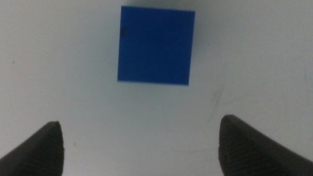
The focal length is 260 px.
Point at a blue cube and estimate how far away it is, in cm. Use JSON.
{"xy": [155, 44], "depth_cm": 17.0}
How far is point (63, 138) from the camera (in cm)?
23.2
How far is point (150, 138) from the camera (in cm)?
23.3
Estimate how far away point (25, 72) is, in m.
0.223
